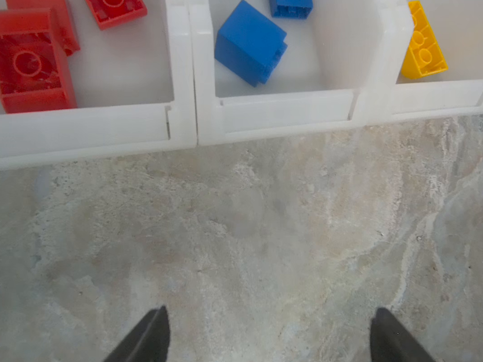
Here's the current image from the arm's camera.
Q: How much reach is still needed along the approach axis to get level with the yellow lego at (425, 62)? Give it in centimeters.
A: 19.7 cm
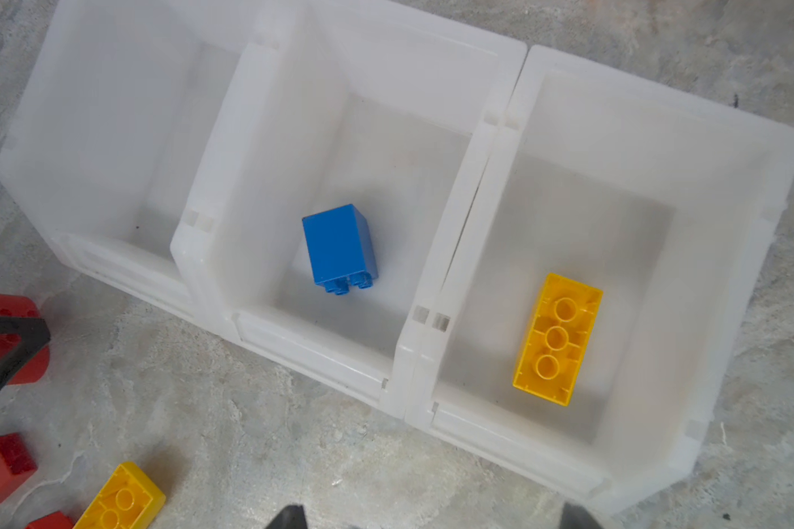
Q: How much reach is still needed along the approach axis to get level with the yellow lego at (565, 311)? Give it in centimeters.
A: 13.2 cm
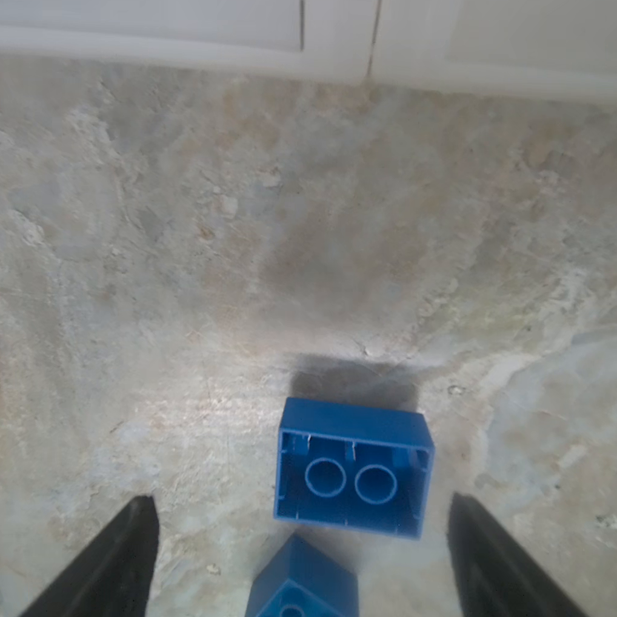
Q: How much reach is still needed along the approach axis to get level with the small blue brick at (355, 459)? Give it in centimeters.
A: 3.2 cm
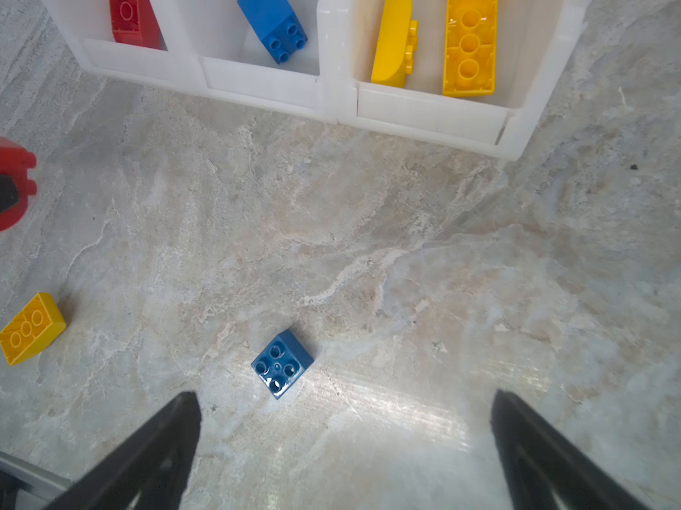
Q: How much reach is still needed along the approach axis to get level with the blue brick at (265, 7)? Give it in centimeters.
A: 21.5 cm
